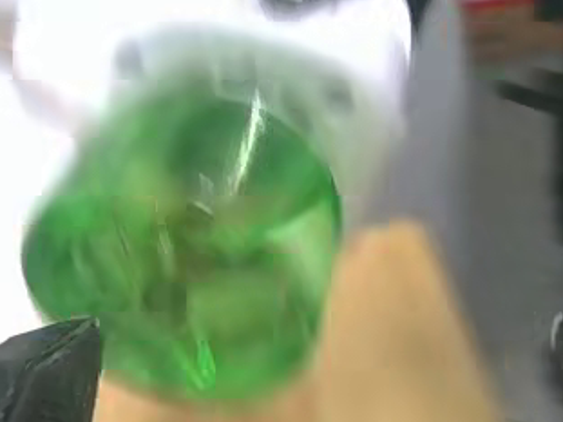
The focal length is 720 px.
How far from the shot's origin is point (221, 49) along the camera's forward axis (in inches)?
4.81

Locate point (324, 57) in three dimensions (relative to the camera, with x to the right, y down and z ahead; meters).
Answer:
(0.007, -0.026, 0.123)

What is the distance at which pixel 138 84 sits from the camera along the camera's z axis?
0.415ft

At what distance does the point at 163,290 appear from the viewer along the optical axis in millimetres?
114

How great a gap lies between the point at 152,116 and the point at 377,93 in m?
0.039

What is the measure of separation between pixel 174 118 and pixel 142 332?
0.036 meters

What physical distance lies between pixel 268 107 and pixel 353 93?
0.60 inches

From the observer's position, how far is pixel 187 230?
11.0 cm

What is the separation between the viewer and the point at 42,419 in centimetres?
7.2

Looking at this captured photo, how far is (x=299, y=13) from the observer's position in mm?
122

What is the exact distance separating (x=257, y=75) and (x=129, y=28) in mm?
26

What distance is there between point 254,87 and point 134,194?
0.030 meters

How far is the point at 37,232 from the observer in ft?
0.374

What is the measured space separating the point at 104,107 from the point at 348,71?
0.141 feet

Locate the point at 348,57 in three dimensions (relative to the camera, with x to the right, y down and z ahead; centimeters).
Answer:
(1.1, -2.6, 12.4)

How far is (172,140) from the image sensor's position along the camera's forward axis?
0.116 metres

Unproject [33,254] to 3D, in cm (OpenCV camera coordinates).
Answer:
(-4.1, 0.7, 11.6)

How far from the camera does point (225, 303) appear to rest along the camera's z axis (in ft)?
0.373
